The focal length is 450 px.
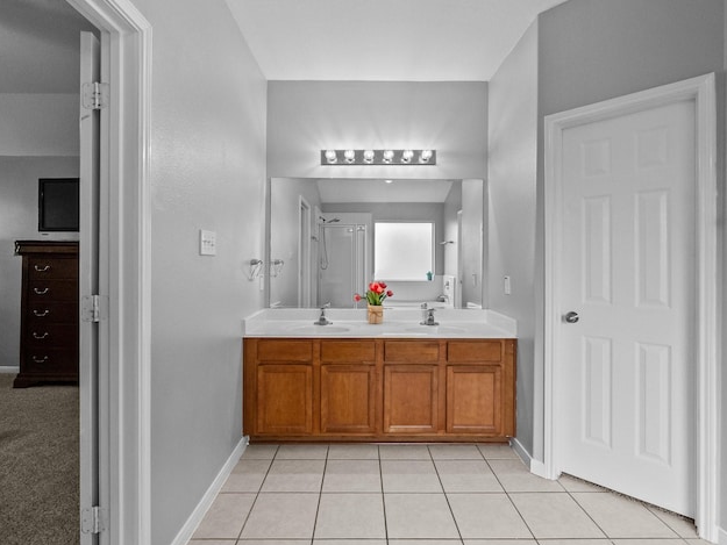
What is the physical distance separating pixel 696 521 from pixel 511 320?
1318mm

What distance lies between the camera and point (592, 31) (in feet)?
7.63

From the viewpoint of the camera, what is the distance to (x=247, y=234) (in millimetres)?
2910

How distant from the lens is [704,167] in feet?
6.47

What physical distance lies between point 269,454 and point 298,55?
264 centimetres

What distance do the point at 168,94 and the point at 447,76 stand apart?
2.26 metres

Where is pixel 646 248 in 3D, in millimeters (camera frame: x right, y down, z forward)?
(1390, -120, 2211)

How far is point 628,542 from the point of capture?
196cm

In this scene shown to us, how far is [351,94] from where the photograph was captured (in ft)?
11.2

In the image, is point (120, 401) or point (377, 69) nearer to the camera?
point (120, 401)

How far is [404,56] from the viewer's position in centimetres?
302

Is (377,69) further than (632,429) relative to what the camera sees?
Yes

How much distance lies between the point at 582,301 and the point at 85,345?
2325 millimetres

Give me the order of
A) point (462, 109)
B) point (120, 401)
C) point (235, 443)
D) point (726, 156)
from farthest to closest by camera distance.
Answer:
point (462, 109), point (235, 443), point (726, 156), point (120, 401)

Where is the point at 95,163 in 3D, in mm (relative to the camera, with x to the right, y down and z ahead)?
(-913, -373, 1521)

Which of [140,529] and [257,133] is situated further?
[257,133]

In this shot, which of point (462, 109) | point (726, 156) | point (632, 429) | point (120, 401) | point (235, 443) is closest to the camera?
point (120, 401)

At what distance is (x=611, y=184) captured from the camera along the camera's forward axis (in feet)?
7.62

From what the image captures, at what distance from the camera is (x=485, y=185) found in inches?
137

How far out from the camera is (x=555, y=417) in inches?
98.0

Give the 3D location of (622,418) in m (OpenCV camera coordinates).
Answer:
(1.33, 0.75, 2.31)

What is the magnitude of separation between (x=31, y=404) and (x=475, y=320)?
367cm

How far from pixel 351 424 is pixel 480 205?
1.89 metres
